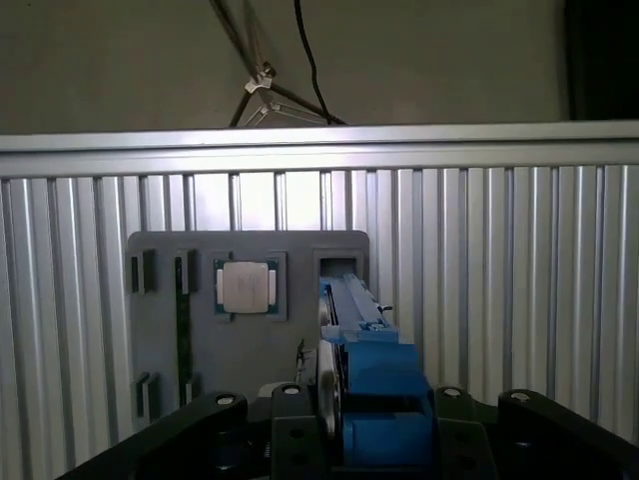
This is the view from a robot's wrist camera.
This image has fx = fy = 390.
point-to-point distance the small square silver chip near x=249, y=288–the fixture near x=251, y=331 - 4.2cm
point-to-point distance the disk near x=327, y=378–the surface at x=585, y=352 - 33.9cm
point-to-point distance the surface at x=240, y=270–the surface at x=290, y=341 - 7.6cm
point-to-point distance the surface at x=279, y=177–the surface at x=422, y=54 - 97.1cm
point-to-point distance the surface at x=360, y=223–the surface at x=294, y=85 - 88.8cm
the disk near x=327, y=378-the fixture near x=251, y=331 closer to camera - the disk
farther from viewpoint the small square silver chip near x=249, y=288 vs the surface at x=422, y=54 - the surface at x=422, y=54
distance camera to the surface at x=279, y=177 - 33.9cm
